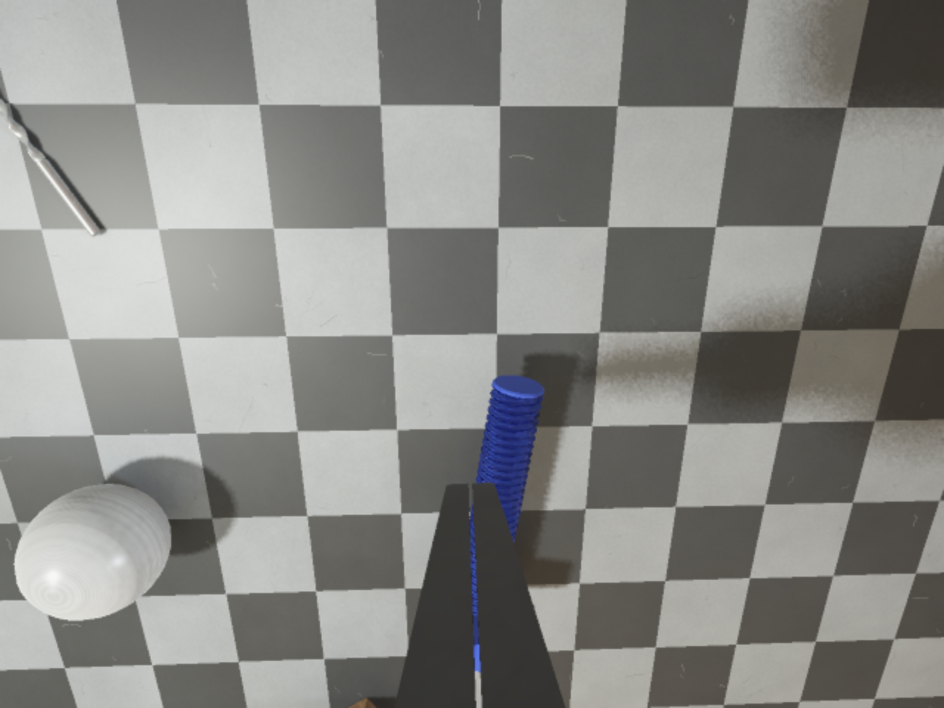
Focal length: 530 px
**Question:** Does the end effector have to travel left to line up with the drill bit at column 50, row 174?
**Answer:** Yes

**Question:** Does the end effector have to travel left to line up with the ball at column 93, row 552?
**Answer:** Yes

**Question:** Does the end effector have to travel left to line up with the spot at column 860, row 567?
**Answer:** No

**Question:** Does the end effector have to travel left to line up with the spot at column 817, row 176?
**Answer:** No

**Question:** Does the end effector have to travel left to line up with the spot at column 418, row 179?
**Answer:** Yes

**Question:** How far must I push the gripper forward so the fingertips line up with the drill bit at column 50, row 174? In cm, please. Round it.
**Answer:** Approximately 6 centimeters

